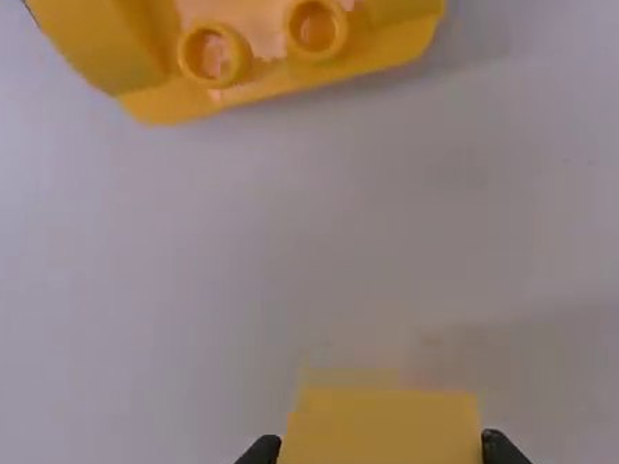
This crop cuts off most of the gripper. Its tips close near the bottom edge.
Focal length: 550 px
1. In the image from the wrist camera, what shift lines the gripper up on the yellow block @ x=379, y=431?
left: 0.0 cm, then up: 0.9 cm
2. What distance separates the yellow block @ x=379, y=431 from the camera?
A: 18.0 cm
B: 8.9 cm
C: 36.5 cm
B
